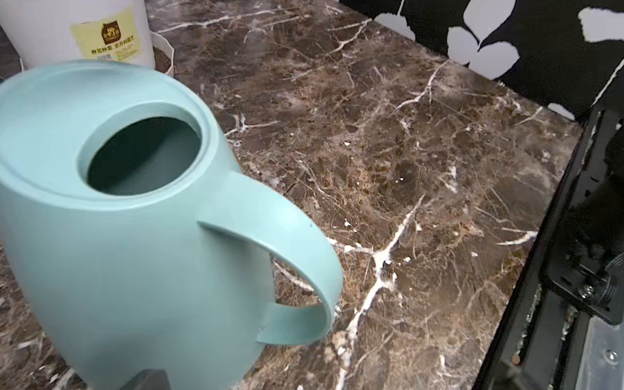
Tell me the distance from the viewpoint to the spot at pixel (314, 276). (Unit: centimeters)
15.4 centimeters

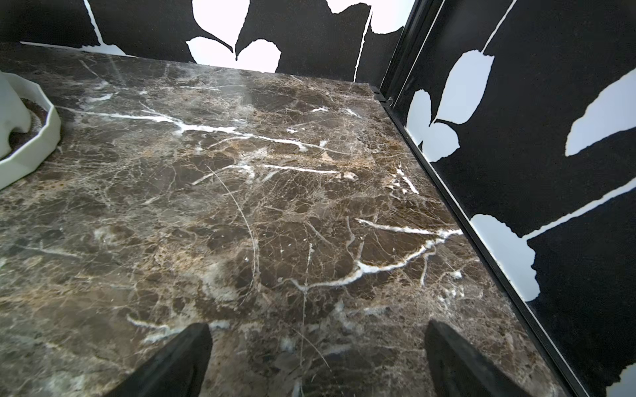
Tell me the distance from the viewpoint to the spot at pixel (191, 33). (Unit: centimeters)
33.1 centimeters

